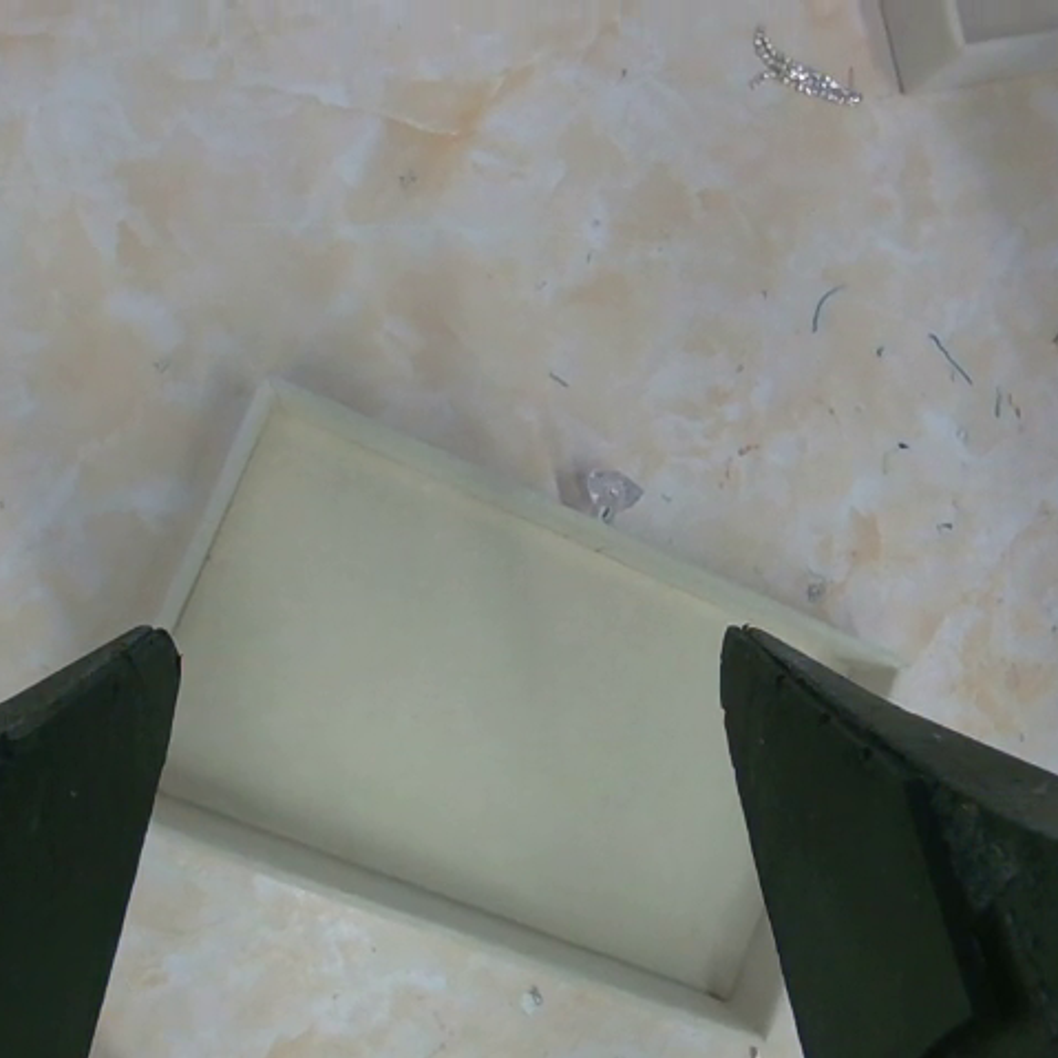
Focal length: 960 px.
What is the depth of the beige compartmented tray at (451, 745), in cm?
30.8
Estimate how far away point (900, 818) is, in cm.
9.0
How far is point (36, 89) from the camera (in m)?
0.29
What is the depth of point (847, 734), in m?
0.10
